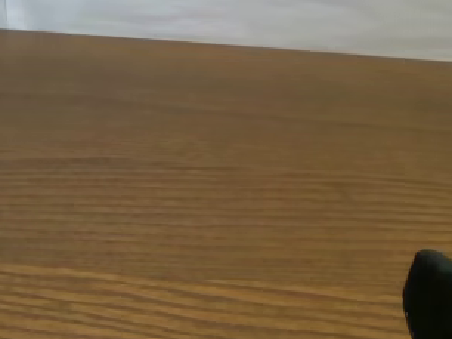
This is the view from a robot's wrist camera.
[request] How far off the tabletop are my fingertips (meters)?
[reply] 0.172 m
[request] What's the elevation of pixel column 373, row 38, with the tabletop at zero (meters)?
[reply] 0.025 m
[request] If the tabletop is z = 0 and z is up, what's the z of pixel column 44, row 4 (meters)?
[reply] 0.037 m
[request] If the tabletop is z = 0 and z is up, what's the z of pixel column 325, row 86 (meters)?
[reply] 0.000 m
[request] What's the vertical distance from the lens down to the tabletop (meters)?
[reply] 0.252 m
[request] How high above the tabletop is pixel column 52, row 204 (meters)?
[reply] 0.000 m
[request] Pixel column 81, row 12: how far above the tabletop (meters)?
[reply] 0.030 m
